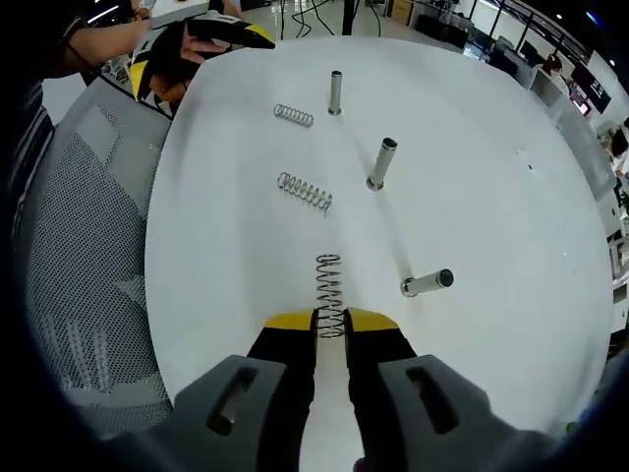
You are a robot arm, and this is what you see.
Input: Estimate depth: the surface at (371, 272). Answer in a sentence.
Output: Its depth is about 16.6 cm.
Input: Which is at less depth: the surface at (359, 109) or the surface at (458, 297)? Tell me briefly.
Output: The surface at (458, 297), by the look of it.
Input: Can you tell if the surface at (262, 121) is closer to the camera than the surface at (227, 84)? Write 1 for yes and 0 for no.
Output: 1
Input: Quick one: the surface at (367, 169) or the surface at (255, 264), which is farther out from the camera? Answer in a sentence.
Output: It would be the surface at (367, 169).
